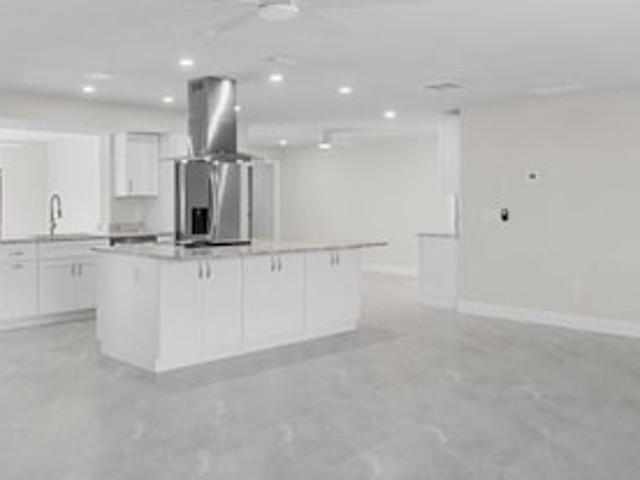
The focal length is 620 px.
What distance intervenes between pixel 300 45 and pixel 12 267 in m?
4.05

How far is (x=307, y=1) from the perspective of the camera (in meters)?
3.02

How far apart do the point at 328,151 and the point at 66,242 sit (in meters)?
6.45

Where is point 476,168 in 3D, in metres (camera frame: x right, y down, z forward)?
(1.89, -0.90, 7.77)

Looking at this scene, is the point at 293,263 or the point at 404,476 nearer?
the point at 404,476

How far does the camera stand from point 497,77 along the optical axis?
233 inches

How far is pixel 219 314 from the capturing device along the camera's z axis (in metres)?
5.20

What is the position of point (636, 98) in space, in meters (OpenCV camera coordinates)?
(3.22, -1.47, 6.60)

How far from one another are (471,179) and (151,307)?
4.55 metres

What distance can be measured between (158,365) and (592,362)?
3.63 m

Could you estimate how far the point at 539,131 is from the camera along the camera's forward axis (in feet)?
23.8

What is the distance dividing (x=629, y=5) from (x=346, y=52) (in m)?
1.91

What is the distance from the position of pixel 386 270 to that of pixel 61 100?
6796 millimetres

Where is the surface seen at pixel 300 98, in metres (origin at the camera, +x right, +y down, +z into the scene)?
(-0.26, -1.63, 7.01)

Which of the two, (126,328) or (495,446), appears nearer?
(495,446)

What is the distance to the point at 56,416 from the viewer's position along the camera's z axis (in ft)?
12.5

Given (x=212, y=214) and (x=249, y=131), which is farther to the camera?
(x=249, y=131)

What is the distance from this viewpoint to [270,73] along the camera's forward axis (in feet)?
18.4

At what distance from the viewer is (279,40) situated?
173 inches

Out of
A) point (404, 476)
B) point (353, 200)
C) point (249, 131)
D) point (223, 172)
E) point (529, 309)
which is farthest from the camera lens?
point (353, 200)

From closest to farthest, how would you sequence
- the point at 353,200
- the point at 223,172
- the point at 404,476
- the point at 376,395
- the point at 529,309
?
the point at 404,476, the point at 376,395, the point at 223,172, the point at 529,309, the point at 353,200

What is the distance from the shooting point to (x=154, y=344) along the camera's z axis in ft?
15.9

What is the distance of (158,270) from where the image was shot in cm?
475
